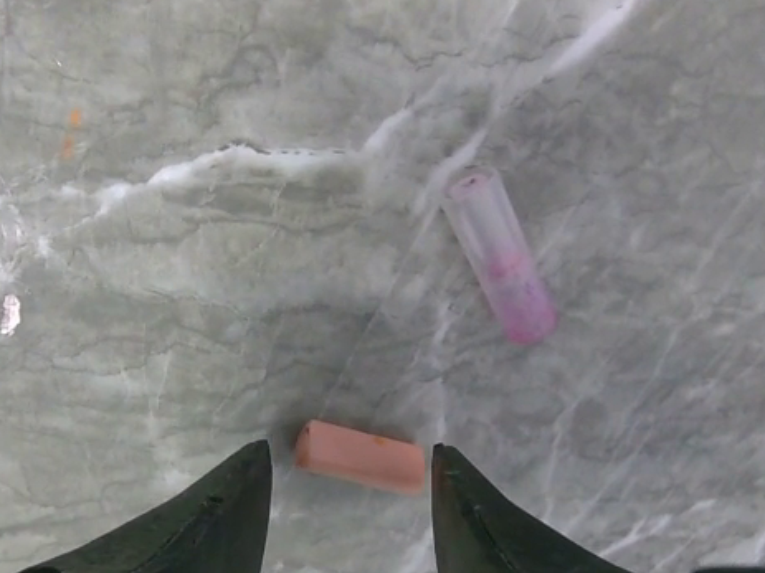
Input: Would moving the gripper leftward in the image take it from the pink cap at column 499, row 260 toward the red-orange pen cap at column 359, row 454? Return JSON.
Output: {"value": "yes"}
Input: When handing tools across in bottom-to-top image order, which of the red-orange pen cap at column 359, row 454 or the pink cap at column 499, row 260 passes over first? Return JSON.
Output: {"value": "the red-orange pen cap"}
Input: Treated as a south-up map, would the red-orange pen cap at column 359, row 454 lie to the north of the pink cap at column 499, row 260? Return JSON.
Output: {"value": "yes"}
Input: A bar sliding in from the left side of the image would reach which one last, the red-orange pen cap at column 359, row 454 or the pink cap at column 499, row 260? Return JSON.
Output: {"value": "the pink cap"}
